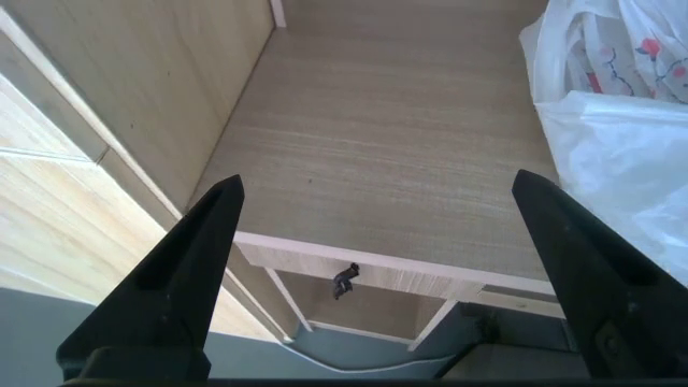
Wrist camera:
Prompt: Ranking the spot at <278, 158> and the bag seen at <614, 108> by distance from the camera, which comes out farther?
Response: spot at <278, 158>

